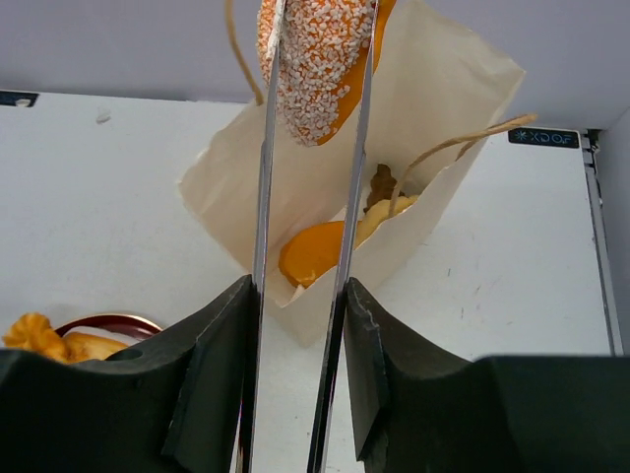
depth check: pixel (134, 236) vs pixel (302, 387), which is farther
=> Pixel (134, 236)
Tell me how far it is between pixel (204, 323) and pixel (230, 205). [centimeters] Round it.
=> About 23 cm
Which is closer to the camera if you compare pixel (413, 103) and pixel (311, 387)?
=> Pixel (413, 103)
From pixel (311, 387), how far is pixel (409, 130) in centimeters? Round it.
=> About 35 cm
